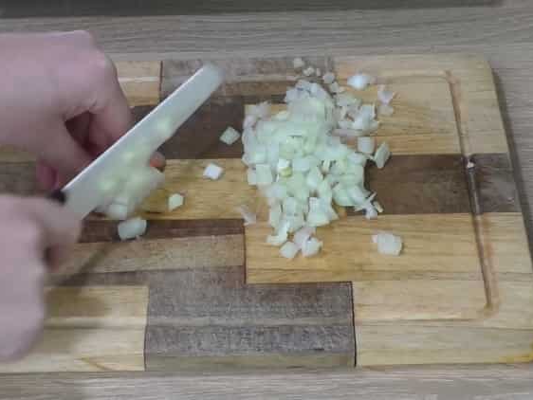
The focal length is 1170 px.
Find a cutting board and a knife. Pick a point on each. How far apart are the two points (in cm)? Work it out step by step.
Cutting board: pixel (248, 277), depth: about 70.6 cm
Knife: pixel (139, 141), depth: about 70.9 cm
Offset across the image: about 10.5 cm
Depth offset = 70.9 - 70.6 = 0.3 cm
Straight-line distance = sqrt(offset across the image^2 + depth offset^2) = sqrt(10.5^2 + 0.3^2) = 10.5 cm
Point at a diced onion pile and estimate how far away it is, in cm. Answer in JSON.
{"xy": [313, 157], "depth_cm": 75.1}
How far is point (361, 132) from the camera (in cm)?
77.3
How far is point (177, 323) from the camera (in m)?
0.689
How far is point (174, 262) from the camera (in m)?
0.714
